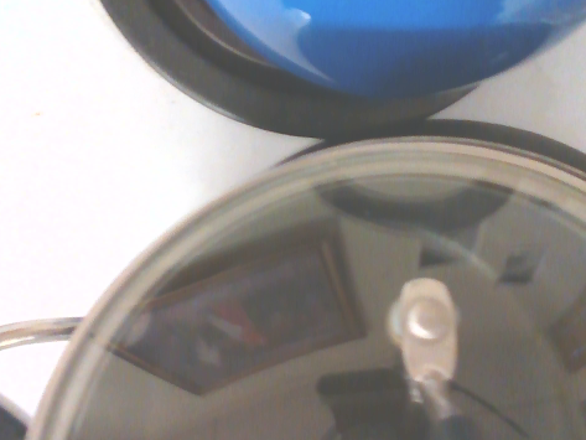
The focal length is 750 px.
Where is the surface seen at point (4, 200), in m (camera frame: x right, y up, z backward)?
(-0.101, 0.007, -0.265)

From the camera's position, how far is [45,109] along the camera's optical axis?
266 mm

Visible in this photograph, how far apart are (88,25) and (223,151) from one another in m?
0.07

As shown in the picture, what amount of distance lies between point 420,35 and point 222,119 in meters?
0.10

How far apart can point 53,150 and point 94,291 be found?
0.05 metres

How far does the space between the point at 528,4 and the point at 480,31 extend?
0.01 metres

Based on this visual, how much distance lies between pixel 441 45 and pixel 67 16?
0.14m

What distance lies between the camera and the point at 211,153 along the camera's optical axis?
0.27m

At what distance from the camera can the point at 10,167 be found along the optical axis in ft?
0.87

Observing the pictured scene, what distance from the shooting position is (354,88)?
0.22 metres

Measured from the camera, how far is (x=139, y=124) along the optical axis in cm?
27.0

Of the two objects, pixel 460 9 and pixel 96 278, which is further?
pixel 96 278

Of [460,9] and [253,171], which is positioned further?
[253,171]

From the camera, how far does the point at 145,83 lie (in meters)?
0.27

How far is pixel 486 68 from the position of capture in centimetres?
21.1

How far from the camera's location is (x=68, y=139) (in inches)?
10.53

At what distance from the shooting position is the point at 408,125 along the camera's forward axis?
280 millimetres

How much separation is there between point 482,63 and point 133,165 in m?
0.13

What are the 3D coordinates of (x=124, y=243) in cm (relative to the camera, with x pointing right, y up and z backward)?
(-6.1, -0.8, -27.1)

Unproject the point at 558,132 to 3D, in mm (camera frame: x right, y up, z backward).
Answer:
(101, 34, -290)

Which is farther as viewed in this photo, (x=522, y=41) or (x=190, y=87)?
(x=190, y=87)
